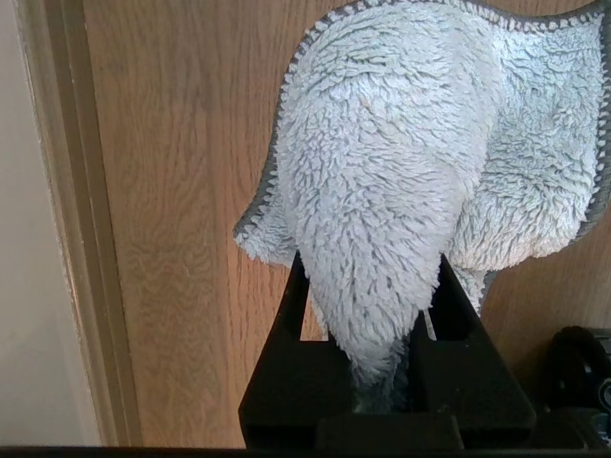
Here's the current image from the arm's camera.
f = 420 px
I want to know how far the spot at (71, 338) is from the camera. Use inches. Just the number.
18.4
I want to know how far the spot at (526, 338) is from the camera. Use inches. Just the number.
21.2
I want to know how far the spot at (176, 224) is from the camera. Use inches. Just the number.
19.6
